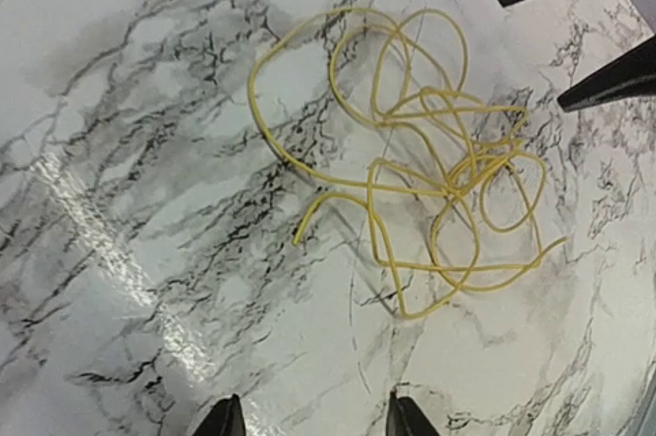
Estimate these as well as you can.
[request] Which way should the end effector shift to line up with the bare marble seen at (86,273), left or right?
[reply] Left!
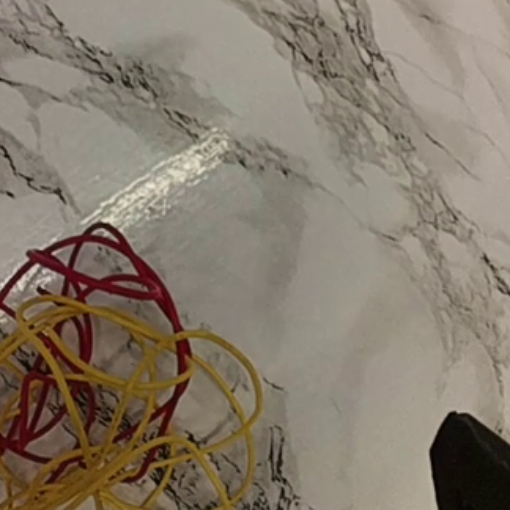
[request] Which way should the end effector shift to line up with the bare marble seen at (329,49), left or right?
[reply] Right!
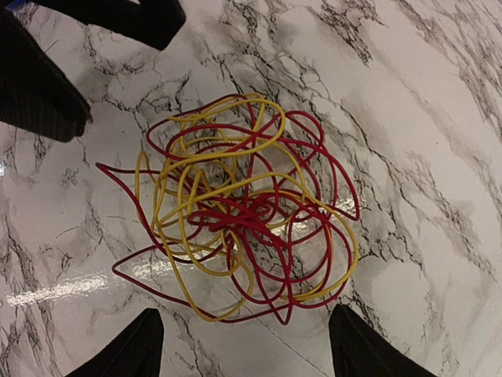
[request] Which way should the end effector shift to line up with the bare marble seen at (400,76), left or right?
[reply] Right!
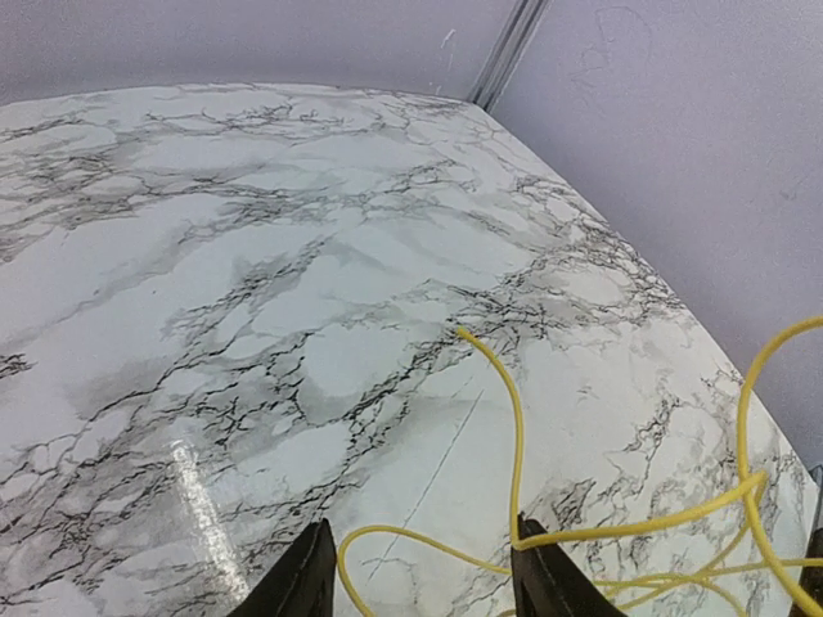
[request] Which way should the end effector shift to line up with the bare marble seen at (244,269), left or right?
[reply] Left!
